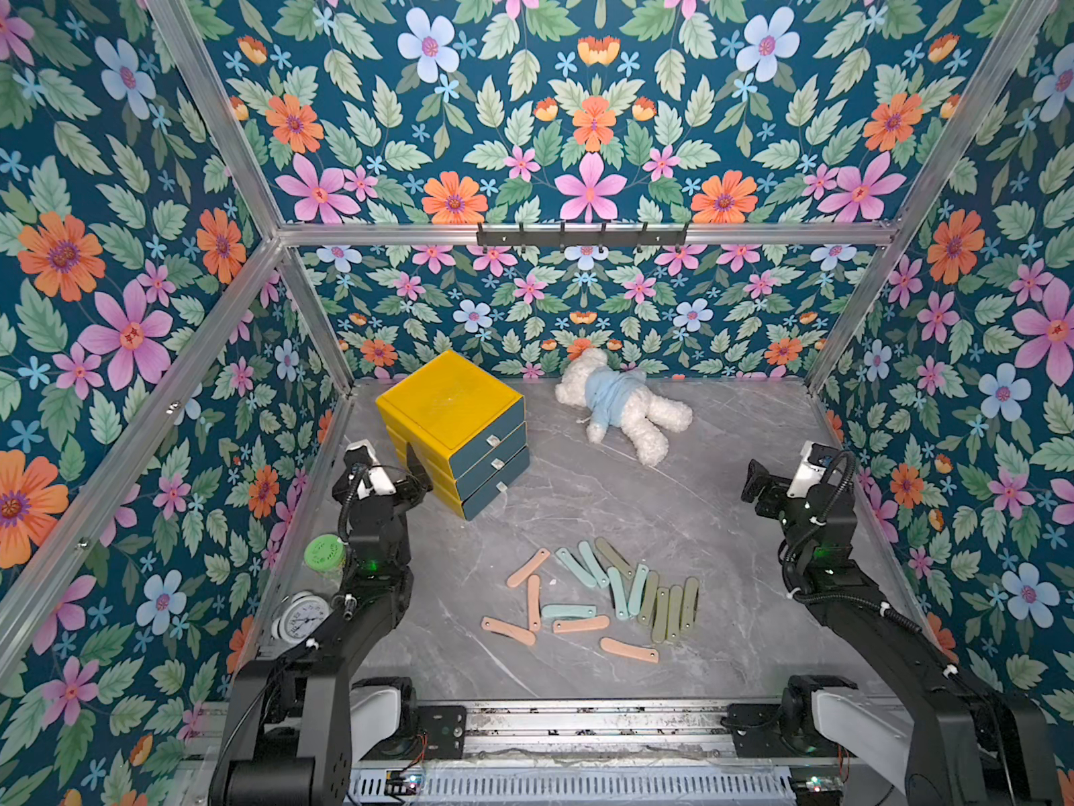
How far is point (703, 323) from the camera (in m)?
1.138
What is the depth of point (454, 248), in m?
0.985
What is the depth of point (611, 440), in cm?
110.1
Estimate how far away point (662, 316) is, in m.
1.119
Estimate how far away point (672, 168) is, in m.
0.868
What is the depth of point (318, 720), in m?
0.422
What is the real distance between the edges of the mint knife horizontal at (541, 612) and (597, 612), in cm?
9.8
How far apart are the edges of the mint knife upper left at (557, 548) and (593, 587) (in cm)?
9.5
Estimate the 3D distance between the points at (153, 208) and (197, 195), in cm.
9.0
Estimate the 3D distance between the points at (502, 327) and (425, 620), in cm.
64.0
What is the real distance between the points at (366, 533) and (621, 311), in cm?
73.8
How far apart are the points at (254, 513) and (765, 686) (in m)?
0.951
